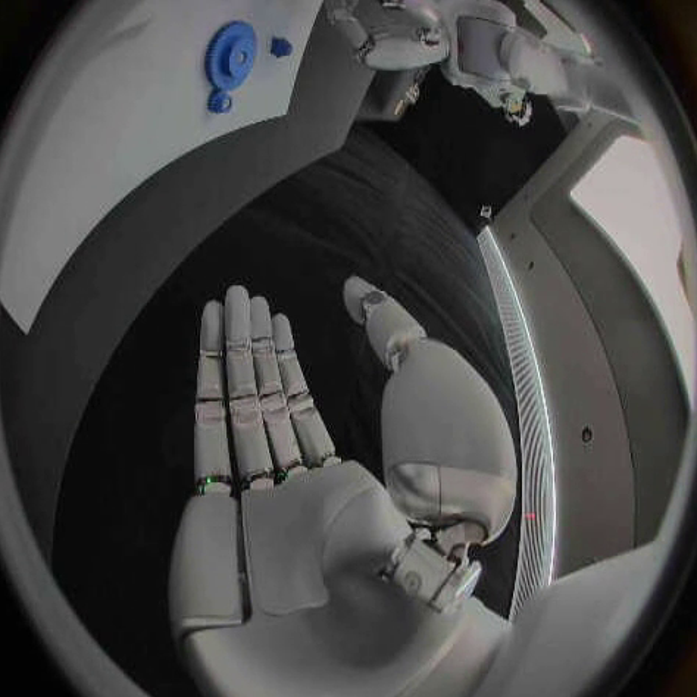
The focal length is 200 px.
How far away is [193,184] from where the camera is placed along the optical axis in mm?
164

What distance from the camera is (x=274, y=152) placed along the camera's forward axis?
0.946 ft

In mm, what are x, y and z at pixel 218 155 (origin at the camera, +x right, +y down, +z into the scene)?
(-164, -200, 174)

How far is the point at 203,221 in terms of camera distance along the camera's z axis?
22.1 cm

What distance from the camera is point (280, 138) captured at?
277mm

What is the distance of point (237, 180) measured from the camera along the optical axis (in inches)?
9.59

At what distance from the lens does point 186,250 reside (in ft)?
0.700

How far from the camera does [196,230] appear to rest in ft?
0.703

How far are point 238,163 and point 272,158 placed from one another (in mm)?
104

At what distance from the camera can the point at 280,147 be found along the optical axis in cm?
29.5

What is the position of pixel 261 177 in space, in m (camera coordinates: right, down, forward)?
(-0.164, -0.262, 0.301)
